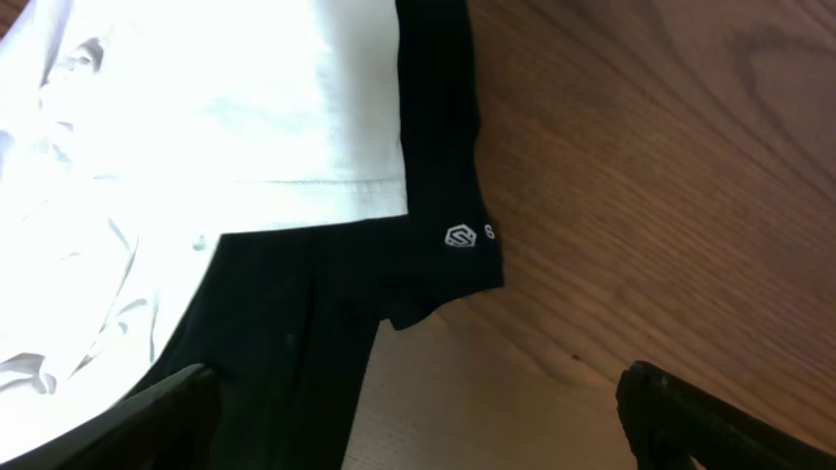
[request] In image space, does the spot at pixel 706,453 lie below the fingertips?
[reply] Yes
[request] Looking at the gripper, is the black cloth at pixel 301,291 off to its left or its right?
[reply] Left
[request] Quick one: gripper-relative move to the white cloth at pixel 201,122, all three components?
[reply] Left: 4.4 inches, then up: 1.2 inches, then forward: 5.8 inches
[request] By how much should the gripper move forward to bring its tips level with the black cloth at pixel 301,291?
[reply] 5.1 inches
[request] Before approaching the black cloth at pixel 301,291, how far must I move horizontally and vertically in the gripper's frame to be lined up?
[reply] Left: 2.6 inches, then down: 2.4 inches
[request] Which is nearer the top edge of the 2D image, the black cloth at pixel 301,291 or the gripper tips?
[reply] The black cloth at pixel 301,291
